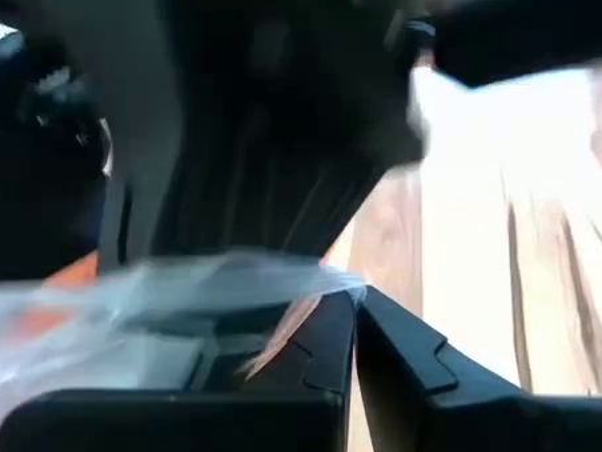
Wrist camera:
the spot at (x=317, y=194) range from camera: 7.9 cm
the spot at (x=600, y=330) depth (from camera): 21.0 cm
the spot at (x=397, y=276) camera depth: 24.7 cm
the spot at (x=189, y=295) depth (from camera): 6.6 cm
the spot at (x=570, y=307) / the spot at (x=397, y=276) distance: 8.9 cm
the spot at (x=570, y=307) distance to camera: 22.0 cm
